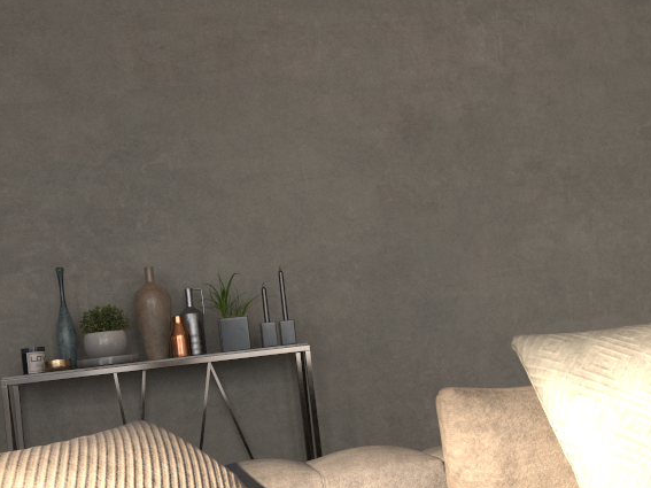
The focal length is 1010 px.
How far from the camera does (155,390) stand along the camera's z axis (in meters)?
3.98

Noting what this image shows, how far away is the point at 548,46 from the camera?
4424 millimetres

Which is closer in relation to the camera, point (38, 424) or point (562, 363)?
point (562, 363)

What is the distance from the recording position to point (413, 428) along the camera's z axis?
162 inches

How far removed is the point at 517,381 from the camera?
13.8 feet

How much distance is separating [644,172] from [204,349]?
2063 mm

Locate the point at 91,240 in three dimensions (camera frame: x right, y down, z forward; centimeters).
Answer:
(-91, -1, 401)

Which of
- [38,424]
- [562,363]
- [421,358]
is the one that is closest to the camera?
[562,363]

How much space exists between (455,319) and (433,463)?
2553 millimetres

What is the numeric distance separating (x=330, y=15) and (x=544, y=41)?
37.2 inches

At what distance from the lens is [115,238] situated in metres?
4.03

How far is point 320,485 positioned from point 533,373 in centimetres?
39

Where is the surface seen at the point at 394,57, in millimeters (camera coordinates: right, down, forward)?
(291, -780, 4303)

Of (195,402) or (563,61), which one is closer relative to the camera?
(195,402)

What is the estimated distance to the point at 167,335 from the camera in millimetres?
3844

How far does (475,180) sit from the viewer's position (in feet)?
14.1

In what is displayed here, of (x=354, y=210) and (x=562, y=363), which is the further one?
(x=354, y=210)

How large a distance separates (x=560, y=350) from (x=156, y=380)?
2603 mm

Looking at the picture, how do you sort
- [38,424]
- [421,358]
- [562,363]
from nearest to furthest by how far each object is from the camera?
[562,363] < [38,424] < [421,358]

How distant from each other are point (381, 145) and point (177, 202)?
2.87ft

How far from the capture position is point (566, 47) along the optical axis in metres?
4.43

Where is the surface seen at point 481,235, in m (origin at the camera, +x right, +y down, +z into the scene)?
(0.66, -0.03, 4.27)

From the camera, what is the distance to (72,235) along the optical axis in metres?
4.00
